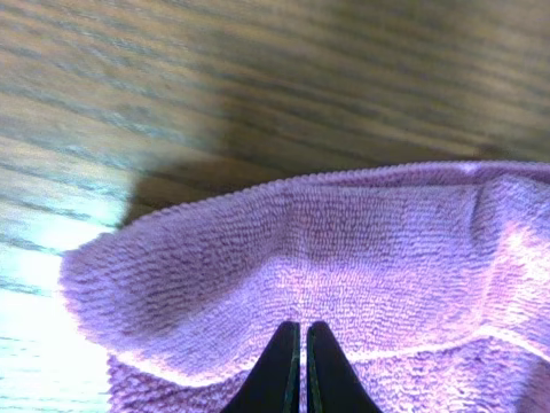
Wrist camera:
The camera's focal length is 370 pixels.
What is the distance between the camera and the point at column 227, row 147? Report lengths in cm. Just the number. 12.4
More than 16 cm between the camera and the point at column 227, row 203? No.
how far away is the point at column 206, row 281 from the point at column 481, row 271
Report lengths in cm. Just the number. 9.0
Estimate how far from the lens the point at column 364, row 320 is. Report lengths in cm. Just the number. 12.3
